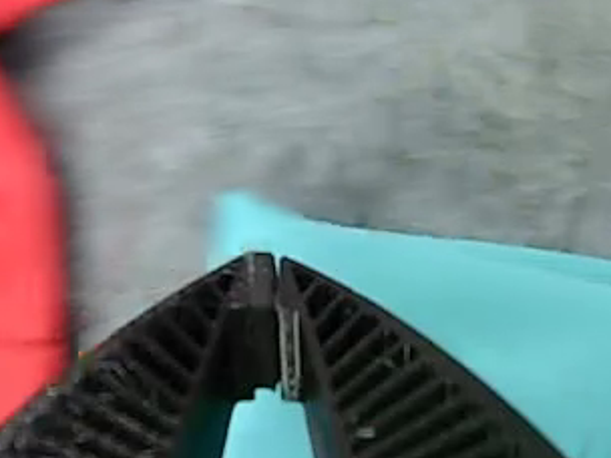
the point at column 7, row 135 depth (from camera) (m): 0.152
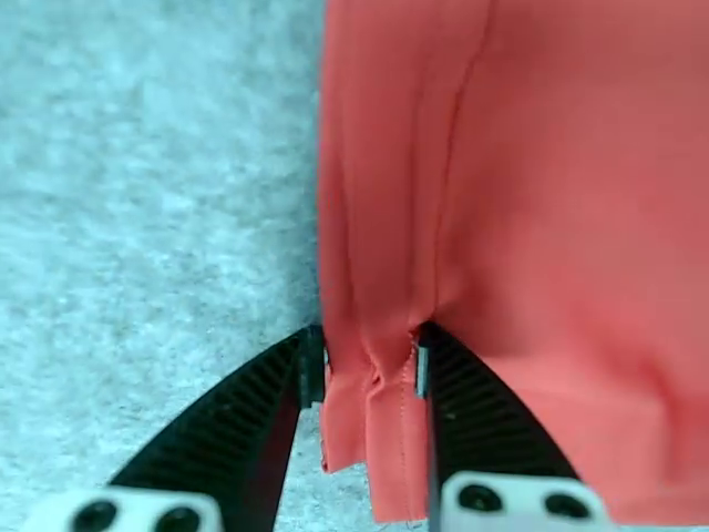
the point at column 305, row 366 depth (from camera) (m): 0.117
